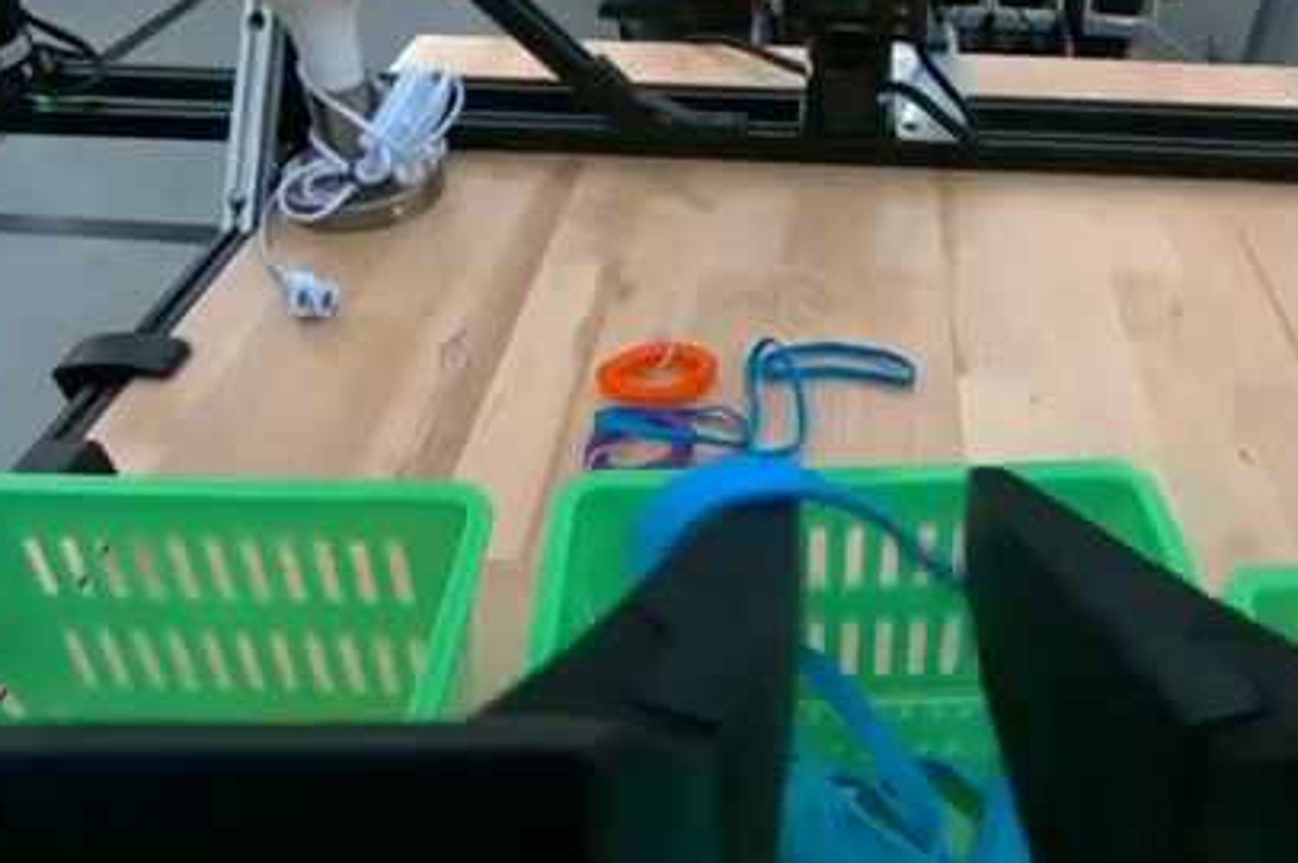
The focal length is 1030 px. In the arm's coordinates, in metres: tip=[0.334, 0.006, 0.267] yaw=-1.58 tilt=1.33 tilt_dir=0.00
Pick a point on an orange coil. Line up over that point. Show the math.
Orange coil: pixel (679, 359)
Spot straight below the gripper: below the picture
Gap right in the picture ~ -0.063 m
Gap up in the picture ~ 0.347 m
Picture right, in the arm's axes = (cos(yaw), sin(yaw)) = (cos(-1.58), sin(-1.58)) = (-0.009, -1.000)
Picture up, in the arm's axes = (-sin(yaw), cos(yaw)) = (1.000, -0.009)
Move = gap right * picture right + gap up * picture up = -0.063 * (-0.009, -1.000) + 0.347 * (1.000, -0.009) = (0.348, 0.060) m
Target = tip + move = (0.334, 0.006) + (0.348, 0.060) = (0.682, 0.066) m
Distance to move = sqrt(0.348**2 + 0.060**2) = 0.353 m
Lined up before the move (within 0.02 m)? 0.353 >= 0.02, so no
